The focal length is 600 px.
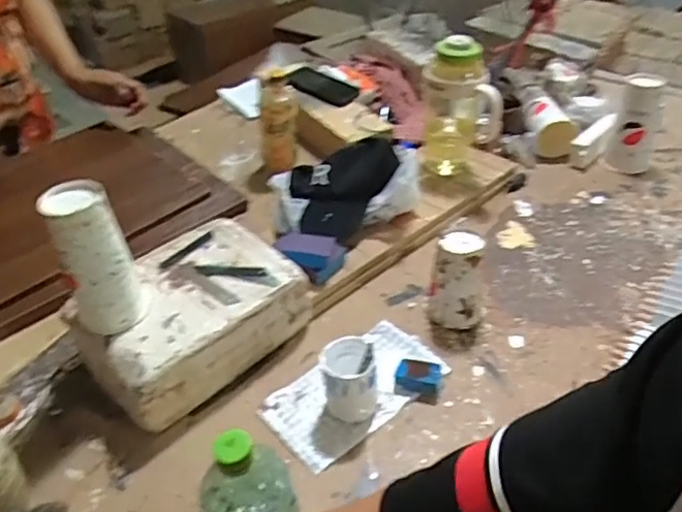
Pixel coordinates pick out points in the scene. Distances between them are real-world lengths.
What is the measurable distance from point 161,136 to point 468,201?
65.3cm

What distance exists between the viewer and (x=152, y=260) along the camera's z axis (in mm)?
836

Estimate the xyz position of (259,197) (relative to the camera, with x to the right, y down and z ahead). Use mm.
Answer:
(-153, -110, 1124)

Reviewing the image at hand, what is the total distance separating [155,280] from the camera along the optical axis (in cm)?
80.0

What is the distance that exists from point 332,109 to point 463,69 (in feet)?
1.05

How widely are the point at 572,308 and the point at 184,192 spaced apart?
2.248ft

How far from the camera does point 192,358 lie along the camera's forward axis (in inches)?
27.55

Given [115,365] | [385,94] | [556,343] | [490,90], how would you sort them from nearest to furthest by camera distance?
1. [115,365]
2. [556,343]
3. [490,90]
4. [385,94]

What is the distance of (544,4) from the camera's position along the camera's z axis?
4.200ft

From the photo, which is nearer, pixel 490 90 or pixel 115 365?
pixel 115 365

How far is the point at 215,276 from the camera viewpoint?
2.622 feet

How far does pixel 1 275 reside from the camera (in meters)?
0.91

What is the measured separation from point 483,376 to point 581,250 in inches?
13.95

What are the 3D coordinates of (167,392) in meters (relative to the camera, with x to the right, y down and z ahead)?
(-0.201, 0.159, 0.693)

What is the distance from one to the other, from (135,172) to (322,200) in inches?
14.90

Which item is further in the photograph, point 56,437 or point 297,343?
point 297,343

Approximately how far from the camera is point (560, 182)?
3.910 ft

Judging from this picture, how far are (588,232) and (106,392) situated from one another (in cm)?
81.2

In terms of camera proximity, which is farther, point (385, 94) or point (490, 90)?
point (385, 94)

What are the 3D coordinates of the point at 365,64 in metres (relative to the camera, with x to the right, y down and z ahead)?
(0.063, -0.500, 1.559)

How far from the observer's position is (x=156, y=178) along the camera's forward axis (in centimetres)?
110.8

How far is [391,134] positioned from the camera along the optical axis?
50.38 inches

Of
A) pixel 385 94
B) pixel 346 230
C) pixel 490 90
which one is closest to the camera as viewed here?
pixel 346 230
